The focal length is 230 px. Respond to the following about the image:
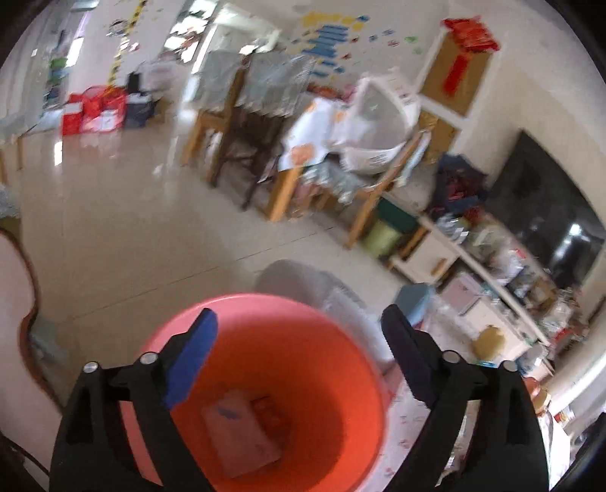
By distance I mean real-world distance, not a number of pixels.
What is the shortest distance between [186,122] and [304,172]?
2.333 metres

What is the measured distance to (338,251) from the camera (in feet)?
4.736

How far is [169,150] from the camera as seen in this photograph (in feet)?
5.602

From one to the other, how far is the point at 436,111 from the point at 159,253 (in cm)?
192.8

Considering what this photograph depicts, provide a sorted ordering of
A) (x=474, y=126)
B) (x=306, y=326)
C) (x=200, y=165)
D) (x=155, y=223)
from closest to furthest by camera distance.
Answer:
1. (x=306, y=326)
2. (x=155, y=223)
3. (x=474, y=126)
4. (x=200, y=165)

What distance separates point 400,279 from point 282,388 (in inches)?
56.45

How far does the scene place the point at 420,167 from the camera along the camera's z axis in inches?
53.47

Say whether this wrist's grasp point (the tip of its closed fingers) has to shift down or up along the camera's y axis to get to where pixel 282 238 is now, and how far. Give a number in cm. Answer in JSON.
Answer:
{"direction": "up", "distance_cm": 8.1}

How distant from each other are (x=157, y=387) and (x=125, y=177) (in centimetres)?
163.5

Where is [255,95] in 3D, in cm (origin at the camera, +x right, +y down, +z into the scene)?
(-22.6, -78.2, 99.6)

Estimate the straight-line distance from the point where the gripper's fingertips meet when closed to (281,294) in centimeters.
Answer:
22.9

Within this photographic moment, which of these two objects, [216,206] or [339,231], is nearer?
[216,206]

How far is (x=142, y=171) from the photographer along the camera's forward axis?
1295 mm

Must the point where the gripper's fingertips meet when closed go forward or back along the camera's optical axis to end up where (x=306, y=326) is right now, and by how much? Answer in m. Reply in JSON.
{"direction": "forward", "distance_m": 0.099}

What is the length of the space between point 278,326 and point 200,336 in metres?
0.150

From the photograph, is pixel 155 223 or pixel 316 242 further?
pixel 316 242

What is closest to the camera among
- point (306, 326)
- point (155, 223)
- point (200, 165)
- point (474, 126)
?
point (306, 326)

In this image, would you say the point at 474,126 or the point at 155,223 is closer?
the point at 155,223

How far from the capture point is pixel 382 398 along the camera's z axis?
0.168 m

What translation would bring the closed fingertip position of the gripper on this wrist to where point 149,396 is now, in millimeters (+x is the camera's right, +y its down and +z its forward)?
(-46, 11, -82)

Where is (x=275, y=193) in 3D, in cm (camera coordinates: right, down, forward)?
(-13.7, -30.9, 130.3)

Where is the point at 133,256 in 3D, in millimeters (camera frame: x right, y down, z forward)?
(-686, 37, 780)

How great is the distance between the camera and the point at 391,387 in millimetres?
246

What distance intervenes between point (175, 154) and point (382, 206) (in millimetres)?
1728

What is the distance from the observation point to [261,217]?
55.13 inches

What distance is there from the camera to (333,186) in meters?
1.374

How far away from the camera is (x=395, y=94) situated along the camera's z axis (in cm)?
91.5
